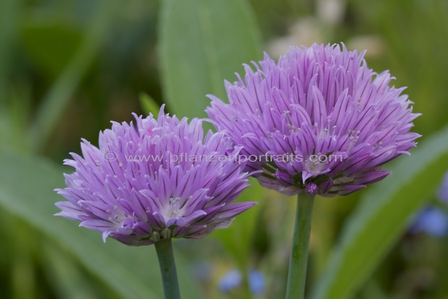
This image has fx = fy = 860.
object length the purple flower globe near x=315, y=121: 3.5 cm
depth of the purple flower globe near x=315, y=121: 13.9 cm
